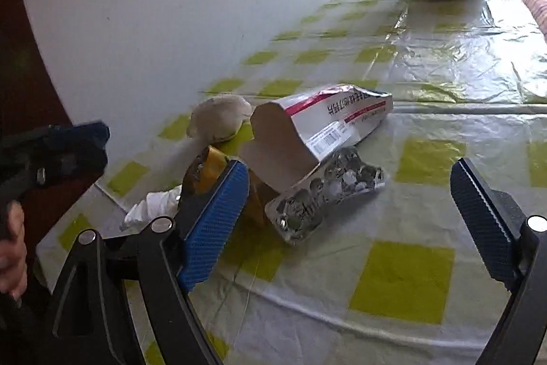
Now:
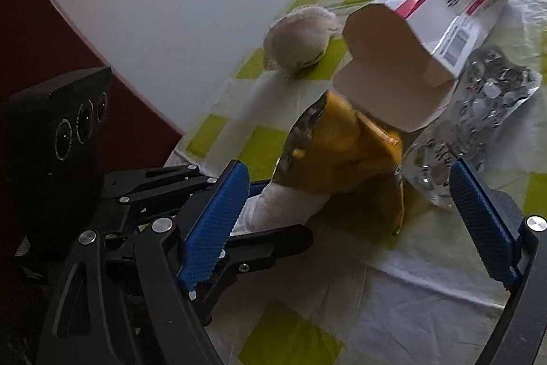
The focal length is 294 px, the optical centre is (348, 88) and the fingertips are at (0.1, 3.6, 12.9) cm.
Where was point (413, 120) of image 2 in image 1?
[283, 185]
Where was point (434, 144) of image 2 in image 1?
[292, 202]
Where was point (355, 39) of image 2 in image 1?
[257, 126]
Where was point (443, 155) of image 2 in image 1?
[299, 210]
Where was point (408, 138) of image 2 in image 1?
[276, 194]
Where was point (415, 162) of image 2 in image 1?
[276, 209]
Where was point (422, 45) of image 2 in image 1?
[299, 136]
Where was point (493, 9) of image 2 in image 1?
[370, 121]
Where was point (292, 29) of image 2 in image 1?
[215, 109]
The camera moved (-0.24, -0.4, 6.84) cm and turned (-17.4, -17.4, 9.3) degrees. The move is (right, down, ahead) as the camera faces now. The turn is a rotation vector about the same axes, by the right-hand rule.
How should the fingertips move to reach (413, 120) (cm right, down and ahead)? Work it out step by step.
In image 1: (283, 185)
Lens distortion: too large to triangulate
Estimated depth ≈ 14.5 cm
Right of the camera = (x - centre x) * depth / focal length = (413 - 348) * 14.5 / 294 = 3.2 cm
Down from the camera = (y - centre y) * depth / focal length = (120 - 88) * 14.5 / 294 = 1.6 cm
Offset = (right, down, depth) - fingertips = (3.2, 1.6, 14.5) - (0.1, 3.6, 12.9) = (3.1, -2.0, 1.6) cm
Is that point where the fingertips would close? no
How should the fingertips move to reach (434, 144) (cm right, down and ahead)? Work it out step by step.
In image 1: (292, 202)
Lens distortion: too large to triangulate
Estimated depth ≈ 14.5 cm
Right of the camera ≈ 4.4 cm
Down from the camera ≈ 2.9 cm
Offset = (right, down, depth) - fingertips = (4.4, 2.9, 14.5) - (0.1, 3.6, 12.9) = (4.3, -0.7, 1.6) cm
Is that point where the fingertips would close? no
